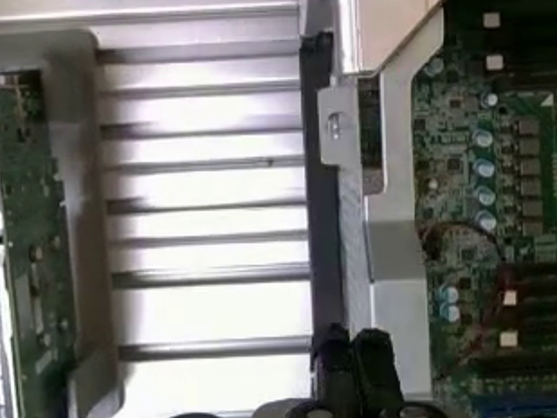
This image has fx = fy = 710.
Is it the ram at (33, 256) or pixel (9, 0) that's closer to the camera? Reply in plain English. Out of the ram at (33, 256) and pixel (9, 0), closest to the camera is the ram at (33, 256).
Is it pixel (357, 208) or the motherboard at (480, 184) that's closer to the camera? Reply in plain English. Out of pixel (357, 208) and the motherboard at (480, 184), closest to the camera is pixel (357, 208).
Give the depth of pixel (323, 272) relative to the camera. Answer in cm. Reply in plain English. The photo places pixel (323, 272) at a depth of 36.3 centimetres.
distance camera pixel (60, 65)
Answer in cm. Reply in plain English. The estimated depth of pixel (60, 65) from the camera is 35.8 centimetres.
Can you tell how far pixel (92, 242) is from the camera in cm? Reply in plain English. Looking through the camera, pixel (92, 242) is about 37.5 centimetres away.
